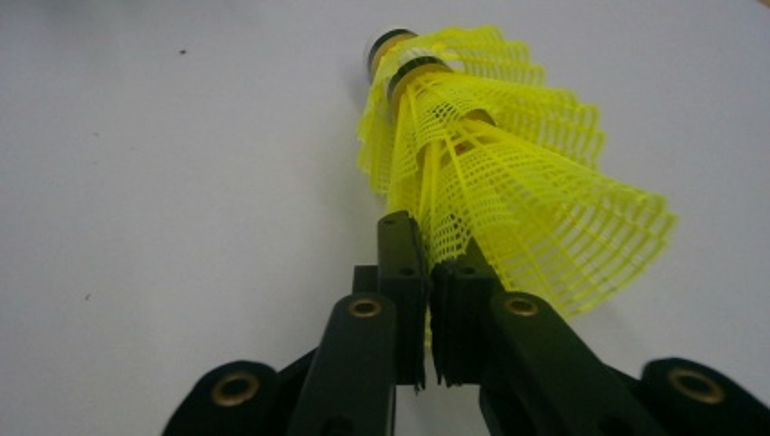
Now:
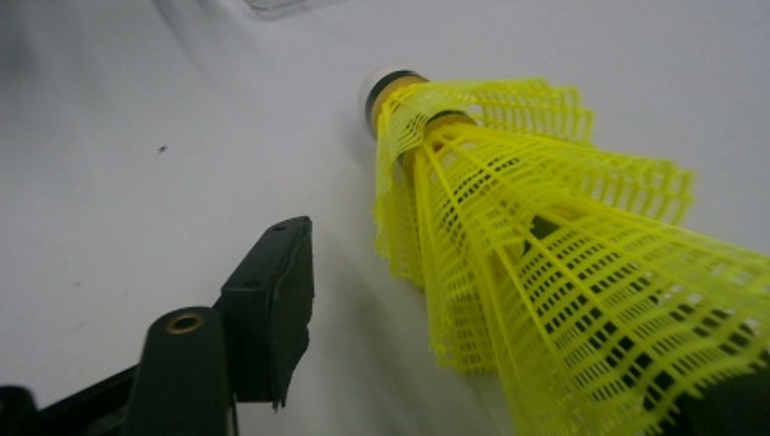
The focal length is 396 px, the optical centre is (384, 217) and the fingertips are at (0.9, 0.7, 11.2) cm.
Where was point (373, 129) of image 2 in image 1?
[371, 76]
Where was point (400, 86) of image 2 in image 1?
[397, 41]
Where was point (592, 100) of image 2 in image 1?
[547, 62]
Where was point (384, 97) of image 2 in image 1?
[384, 49]
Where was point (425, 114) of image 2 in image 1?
[408, 58]
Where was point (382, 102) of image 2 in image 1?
[382, 54]
